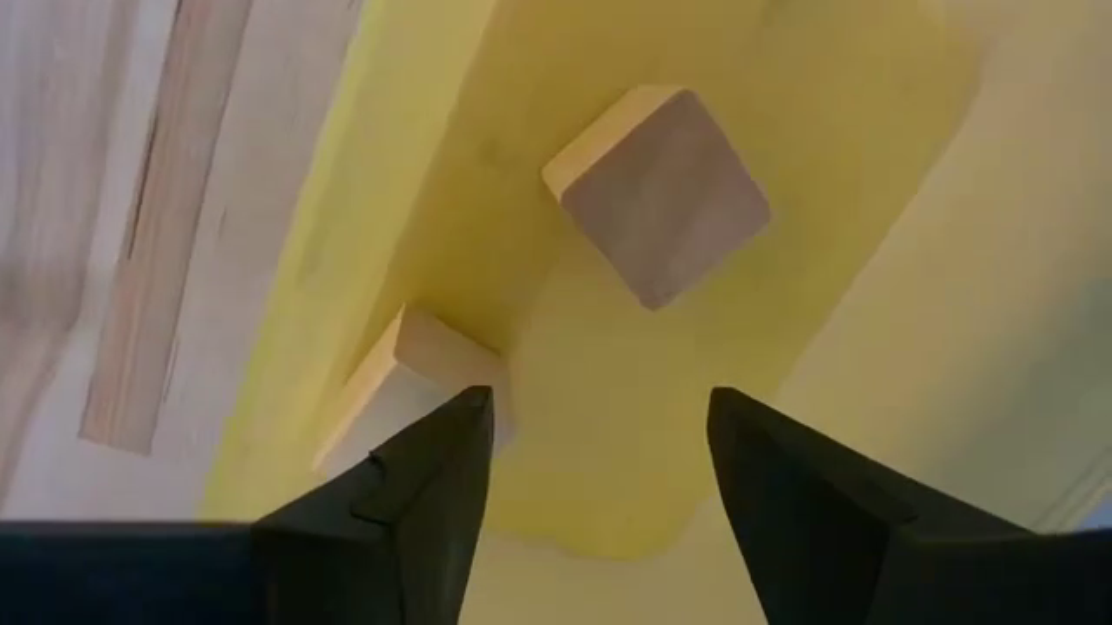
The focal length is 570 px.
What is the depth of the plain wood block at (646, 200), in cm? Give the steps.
Actual size ≈ 2.9 cm
Endpoints: (595, 242), (726, 135)
Size in the image = √((726 − 595)² + (242 − 135)²) = 169 px
Depth = focal length × actual size ÷ size in the image = 570 × 2.9 ÷ 169 = 9.8 cm
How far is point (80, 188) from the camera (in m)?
0.113
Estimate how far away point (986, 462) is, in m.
0.178
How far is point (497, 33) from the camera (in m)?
0.112
